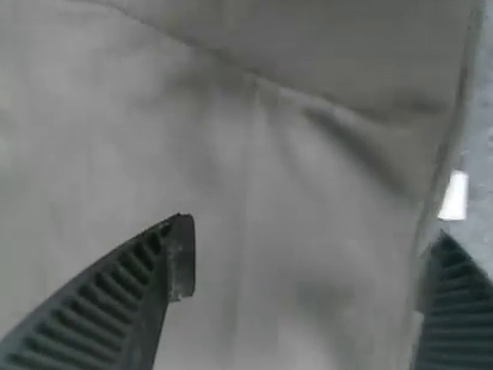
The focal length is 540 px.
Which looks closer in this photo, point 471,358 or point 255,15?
point 471,358

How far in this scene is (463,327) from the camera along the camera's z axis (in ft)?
0.305

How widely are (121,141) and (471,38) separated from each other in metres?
0.106

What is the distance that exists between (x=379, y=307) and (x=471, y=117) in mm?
61

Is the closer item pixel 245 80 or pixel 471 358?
pixel 471 358

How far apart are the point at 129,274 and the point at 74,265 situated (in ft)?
0.239

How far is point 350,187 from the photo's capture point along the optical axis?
0.510ft

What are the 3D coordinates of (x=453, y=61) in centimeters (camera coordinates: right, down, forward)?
(5.6, -3.4, 14.7)

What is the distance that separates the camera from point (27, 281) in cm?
17.9

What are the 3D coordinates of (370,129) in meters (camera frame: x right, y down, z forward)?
(0.035, -0.016, 0.151)

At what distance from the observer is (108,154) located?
6.50 inches

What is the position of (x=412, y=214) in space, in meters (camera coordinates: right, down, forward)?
(0.047, 0.008, 0.155)

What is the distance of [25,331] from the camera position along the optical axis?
91mm

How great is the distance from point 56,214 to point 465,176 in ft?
0.417

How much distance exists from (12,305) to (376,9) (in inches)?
5.85

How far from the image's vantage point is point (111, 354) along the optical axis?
89mm

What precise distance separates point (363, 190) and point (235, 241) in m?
0.041

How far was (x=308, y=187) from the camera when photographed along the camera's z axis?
0.518 ft

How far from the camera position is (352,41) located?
146 millimetres

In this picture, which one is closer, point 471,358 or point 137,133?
point 471,358

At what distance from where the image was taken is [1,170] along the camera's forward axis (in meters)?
0.172

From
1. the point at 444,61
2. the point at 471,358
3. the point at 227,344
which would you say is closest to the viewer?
the point at 471,358

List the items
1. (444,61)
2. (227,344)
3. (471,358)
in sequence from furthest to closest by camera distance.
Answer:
(227,344) > (444,61) > (471,358)
